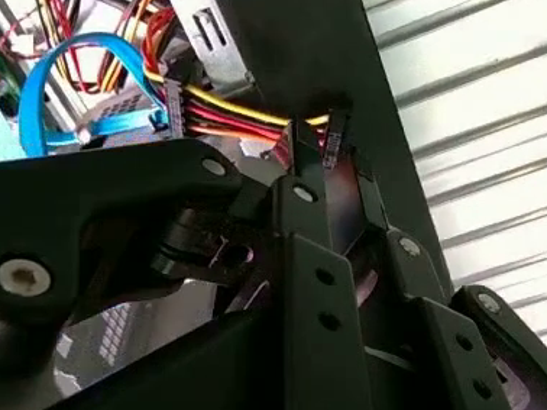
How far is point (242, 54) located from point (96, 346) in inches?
6.97

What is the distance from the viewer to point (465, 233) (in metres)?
0.410

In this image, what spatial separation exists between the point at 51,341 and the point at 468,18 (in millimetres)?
317

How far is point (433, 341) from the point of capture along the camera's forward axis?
0.303 feet

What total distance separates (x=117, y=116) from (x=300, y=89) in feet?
0.445

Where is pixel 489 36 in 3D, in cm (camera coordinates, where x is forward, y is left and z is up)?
(33.3, -12.7, 9.9)

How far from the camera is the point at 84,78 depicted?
0.293m

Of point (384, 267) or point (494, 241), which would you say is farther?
point (494, 241)

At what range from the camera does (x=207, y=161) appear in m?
0.116

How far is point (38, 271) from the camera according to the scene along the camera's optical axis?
0.072m

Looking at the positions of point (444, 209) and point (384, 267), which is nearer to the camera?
point (384, 267)

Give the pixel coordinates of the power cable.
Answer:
(245, 122)

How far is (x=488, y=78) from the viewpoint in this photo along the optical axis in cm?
34.7

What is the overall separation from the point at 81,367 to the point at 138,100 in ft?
0.435

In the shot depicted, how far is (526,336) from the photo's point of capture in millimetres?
115

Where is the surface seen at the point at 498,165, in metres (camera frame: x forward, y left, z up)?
(0.380, -0.151, 0.026)

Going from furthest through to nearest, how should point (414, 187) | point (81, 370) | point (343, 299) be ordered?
point (81, 370) → point (414, 187) → point (343, 299)

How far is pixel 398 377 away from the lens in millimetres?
91
